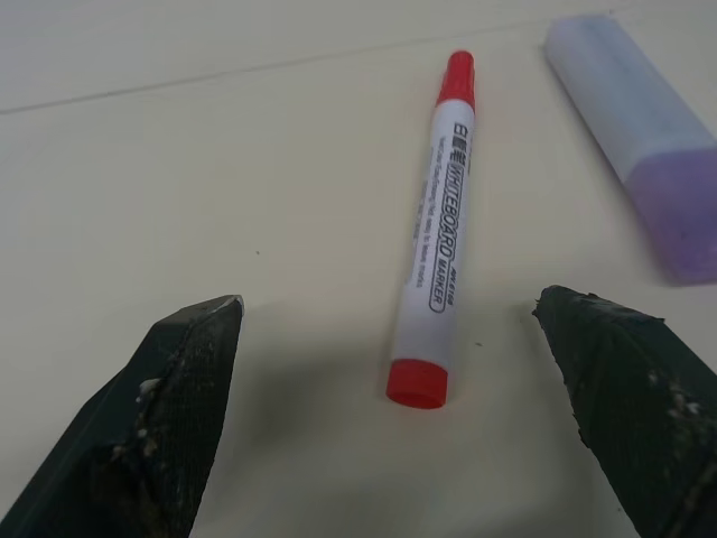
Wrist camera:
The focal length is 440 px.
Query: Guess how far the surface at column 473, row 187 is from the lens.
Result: approximately 14.3 centimeters
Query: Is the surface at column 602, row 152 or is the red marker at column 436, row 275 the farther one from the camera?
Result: the surface at column 602, row 152
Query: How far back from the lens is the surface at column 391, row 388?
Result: approximately 9.9 centimeters
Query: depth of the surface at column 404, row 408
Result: approximately 10.5 centimeters
